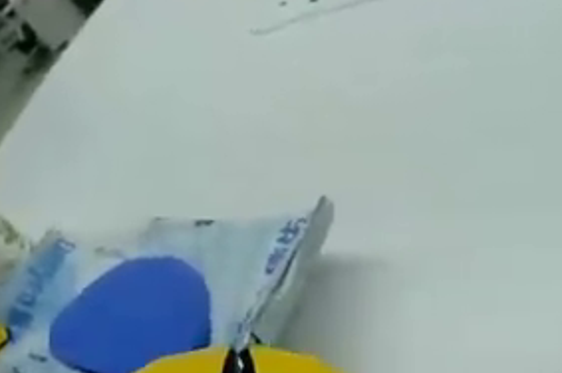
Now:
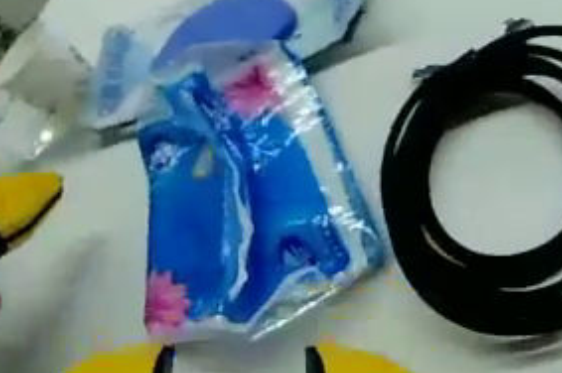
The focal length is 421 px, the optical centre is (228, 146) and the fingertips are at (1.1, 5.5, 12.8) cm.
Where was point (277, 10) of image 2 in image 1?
[194, 311]
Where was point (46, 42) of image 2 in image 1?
out of view
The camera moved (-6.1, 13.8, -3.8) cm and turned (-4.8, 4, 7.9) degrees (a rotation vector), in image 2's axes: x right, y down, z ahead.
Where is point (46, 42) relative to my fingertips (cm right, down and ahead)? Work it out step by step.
Same point in image 1: out of view, so can't triangulate
Depth: about 28.2 cm
Right of the camera: about -13.4 cm
Down from the camera: about -7.7 cm
From the fingertips = (right, down, depth) - fingertips = (-13.4, -7.7, 28.2) - (1.1, 5.5, 12.8) = (-14.5, -13.2, 15.4) cm
Would closing now pinch that exact spot? no
